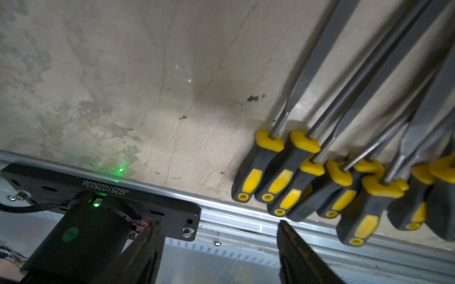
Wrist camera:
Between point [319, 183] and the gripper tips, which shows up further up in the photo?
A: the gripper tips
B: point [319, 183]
B

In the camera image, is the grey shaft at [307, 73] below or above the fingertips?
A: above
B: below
A

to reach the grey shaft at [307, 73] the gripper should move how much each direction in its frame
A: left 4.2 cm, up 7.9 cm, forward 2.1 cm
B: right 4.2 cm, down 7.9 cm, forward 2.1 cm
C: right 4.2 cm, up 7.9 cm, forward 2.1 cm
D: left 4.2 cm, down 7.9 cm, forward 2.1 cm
C

